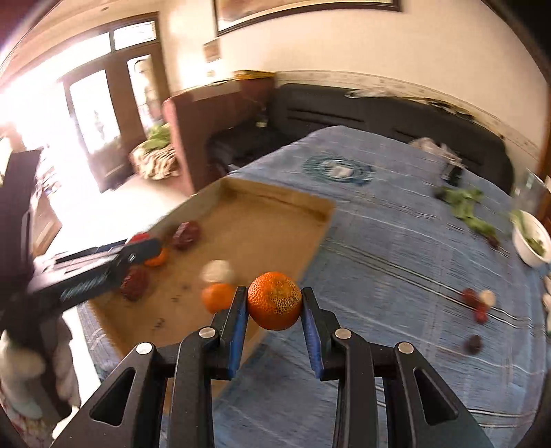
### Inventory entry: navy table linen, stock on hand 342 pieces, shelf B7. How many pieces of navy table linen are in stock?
342 pieces

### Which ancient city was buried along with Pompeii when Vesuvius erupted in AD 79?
Herculaneum was buried along with Pompeii in that eruption.

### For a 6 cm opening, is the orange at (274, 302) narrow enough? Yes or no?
yes

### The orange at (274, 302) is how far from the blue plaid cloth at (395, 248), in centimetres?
23 cm

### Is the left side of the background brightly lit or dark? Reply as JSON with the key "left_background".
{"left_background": "brightly lit"}

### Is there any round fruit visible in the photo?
Yes, there is round fruit in the photo.

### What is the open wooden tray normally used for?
Holding or carrying things

